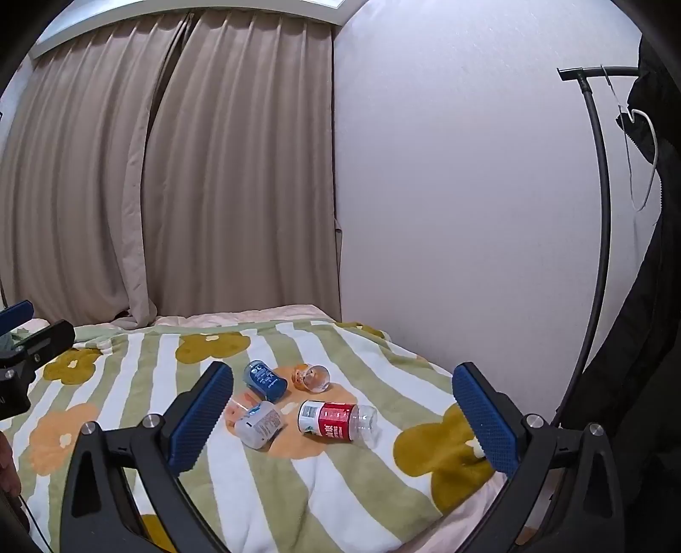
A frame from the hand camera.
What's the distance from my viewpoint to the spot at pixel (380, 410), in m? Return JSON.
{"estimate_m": 0.451}
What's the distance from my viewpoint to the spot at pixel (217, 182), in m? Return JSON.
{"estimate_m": 1.044}
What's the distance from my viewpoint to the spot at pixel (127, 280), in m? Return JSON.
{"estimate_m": 0.764}
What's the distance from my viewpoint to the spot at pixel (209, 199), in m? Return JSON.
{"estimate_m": 1.056}
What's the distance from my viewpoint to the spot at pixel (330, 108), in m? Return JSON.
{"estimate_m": 1.155}
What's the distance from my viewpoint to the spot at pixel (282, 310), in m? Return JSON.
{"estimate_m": 1.224}
